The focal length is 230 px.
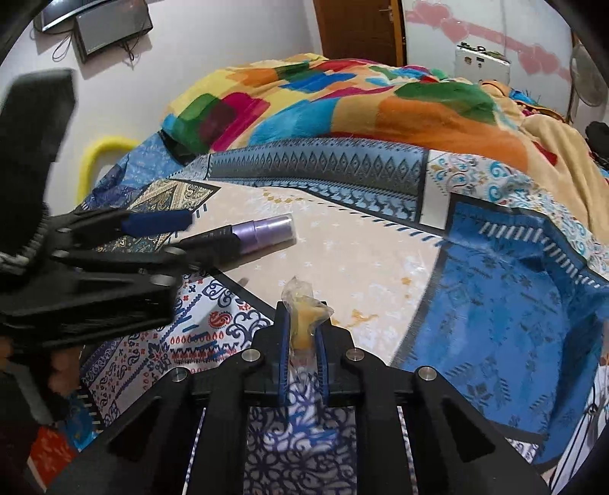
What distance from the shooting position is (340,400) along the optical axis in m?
0.066

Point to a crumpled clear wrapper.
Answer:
(307, 309)

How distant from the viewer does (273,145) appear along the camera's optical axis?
0.306 metres

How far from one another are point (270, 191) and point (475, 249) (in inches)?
7.39

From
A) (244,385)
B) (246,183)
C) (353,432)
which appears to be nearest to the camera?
(244,385)

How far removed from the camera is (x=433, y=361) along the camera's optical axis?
0.105 meters

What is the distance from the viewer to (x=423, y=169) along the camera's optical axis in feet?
0.652

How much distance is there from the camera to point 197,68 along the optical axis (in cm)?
100.1

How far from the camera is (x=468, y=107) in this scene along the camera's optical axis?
0.193 meters

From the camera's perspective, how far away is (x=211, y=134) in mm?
436

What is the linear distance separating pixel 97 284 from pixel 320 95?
17.38 inches

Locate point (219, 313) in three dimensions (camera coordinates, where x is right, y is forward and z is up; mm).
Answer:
(-53, 150, -41)

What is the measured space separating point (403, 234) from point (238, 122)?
410 mm

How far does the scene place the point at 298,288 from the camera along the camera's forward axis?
0.469 feet

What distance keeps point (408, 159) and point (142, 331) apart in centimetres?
25.1

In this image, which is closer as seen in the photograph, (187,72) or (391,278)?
(391,278)

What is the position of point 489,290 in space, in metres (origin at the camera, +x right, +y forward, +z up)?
(0.132, 0.120, -0.027)
